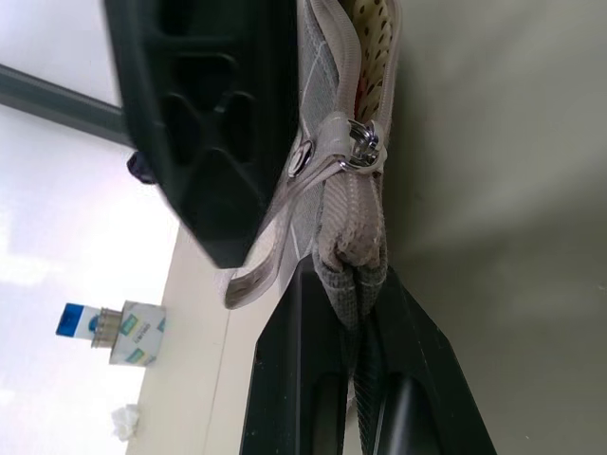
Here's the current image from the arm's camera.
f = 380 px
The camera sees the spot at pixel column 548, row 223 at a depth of 8.3 cm.
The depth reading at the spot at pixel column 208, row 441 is 25.6 cm.
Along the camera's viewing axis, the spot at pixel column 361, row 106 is 10.1 cm out.
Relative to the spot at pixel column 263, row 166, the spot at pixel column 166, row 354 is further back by 41.4 cm.
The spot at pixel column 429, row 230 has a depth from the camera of 11.4 cm.
